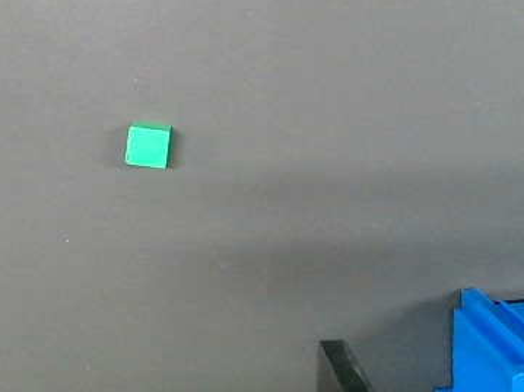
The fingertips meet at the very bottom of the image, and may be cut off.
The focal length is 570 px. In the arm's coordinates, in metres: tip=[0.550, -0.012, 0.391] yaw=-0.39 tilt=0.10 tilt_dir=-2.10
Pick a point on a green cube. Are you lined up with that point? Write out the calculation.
Green cube: at (148, 147)
Spot straight below the gripper: (185, 154)
Gap right in the image ≈ -0.033 m
Gap up in the image ≈ 0.012 m
Image right, in the arm's axes = (cos(yaw), sin(yaw)) = (cos(-0.39), sin(-0.39)) = (0.925, -0.380)
Image up, in the arm's axes = (-sin(yaw), cos(yaw)) = (0.380, 0.925)
Move = gap right × image right + gap up × image up = -0.033 × (0.925, -0.380) + 0.012 × (0.380, 0.925) = (-0.026, 0.024) m
Goal = tip + move = (0.550, -0.012) + (-0.026, 0.024) = (0.524, 0.012) m
Length of the move = √((-0.026)² + 0.024²) = 0.035 m
Lined up (within 0.02 m)? 0.035 ≥ 0.02, so no
